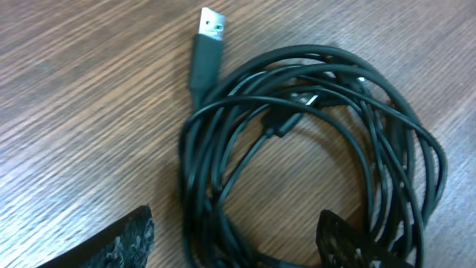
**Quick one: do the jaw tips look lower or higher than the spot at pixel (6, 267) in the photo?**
higher

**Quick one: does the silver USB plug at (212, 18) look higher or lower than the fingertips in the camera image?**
higher

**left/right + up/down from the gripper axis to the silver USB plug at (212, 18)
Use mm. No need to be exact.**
12 mm left, then 71 mm up

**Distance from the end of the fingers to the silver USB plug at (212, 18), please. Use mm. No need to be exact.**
91 mm

